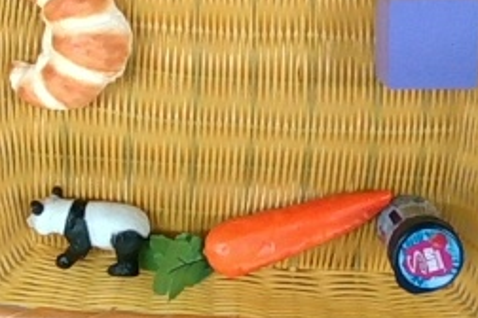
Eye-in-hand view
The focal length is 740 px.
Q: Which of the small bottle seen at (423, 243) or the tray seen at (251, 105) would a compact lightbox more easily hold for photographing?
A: The small bottle
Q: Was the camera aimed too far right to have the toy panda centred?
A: Yes
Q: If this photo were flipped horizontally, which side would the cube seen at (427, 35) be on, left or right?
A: Left
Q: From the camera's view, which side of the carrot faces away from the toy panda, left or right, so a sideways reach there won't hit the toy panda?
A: Right
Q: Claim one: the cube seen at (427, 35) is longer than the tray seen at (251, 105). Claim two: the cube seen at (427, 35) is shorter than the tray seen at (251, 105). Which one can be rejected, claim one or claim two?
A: Claim one
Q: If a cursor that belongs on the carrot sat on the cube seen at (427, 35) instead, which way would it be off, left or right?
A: Right
